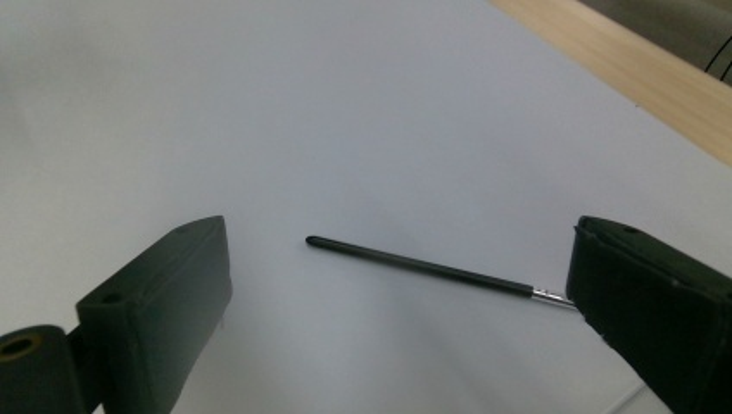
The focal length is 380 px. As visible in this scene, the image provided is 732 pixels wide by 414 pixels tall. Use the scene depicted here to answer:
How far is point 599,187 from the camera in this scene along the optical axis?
0.213 m

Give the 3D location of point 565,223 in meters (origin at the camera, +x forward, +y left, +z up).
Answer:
(0.202, -0.108, -0.009)

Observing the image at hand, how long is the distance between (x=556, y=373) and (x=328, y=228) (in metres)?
0.127

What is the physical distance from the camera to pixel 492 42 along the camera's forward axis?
0.921ft

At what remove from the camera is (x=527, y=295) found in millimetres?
181

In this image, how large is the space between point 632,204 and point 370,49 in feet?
0.654

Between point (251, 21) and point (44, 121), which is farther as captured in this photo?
point (251, 21)

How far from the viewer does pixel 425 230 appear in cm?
20.1

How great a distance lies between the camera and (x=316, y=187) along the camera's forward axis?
0.217 m

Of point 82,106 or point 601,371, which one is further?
point 82,106

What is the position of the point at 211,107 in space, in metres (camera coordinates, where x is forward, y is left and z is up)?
(0.252, 0.104, 0.066)

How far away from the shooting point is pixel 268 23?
29.9cm

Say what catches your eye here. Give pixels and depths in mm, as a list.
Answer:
- pen [423, 266]: 187 mm

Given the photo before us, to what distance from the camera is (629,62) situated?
0.976 feet

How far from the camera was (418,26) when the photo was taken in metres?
0.292

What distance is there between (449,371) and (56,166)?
25.5cm

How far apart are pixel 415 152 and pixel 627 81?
19.1 cm

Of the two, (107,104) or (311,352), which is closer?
(311,352)
